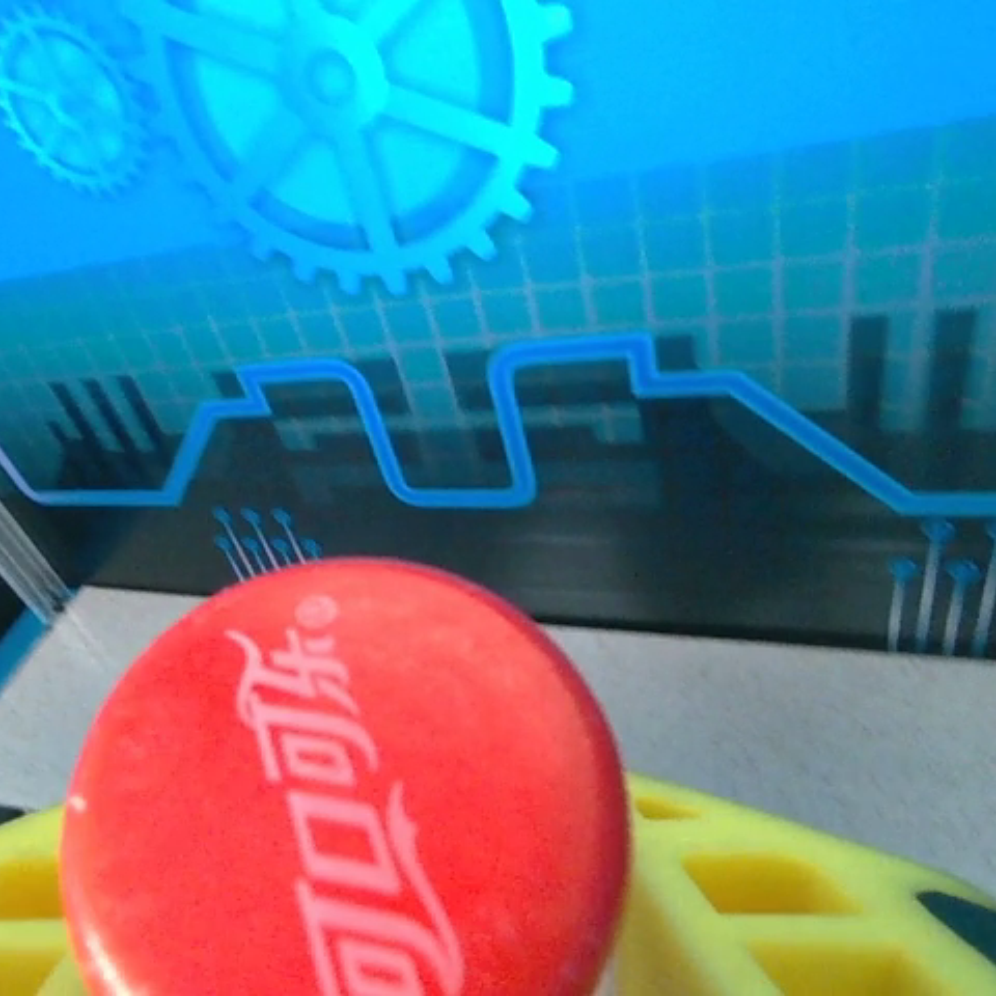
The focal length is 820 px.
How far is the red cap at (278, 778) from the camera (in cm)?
5.5
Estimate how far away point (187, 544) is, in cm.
87.9
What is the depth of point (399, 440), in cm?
67.1
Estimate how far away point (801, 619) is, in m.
0.65
